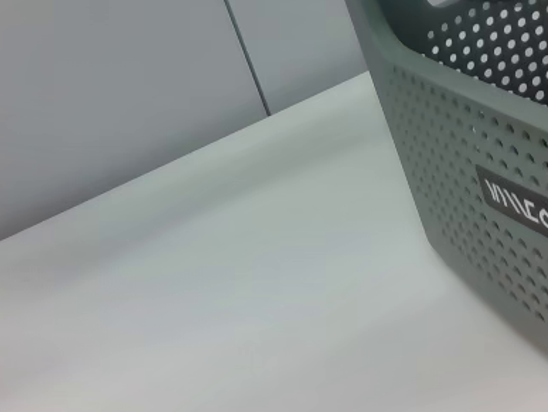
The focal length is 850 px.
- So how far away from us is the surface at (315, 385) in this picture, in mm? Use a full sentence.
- From the lens, the surface at (315, 385) is about 465 mm away.
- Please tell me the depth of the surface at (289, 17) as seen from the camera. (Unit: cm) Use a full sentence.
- Measured from the camera, the surface at (289, 17) is 78 cm away.
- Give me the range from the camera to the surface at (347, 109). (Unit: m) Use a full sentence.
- The z-distance from the camera to the surface at (347, 109) is 0.73 m.
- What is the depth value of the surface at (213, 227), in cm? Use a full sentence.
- In camera coordinates, the surface at (213, 227) has a depth of 64 cm.
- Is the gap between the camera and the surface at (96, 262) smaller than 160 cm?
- Yep.
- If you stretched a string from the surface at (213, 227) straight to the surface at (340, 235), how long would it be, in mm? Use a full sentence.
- Taking depth into account, the surface at (213, 227) and the surface at (340, 235) are 112 mm apart.
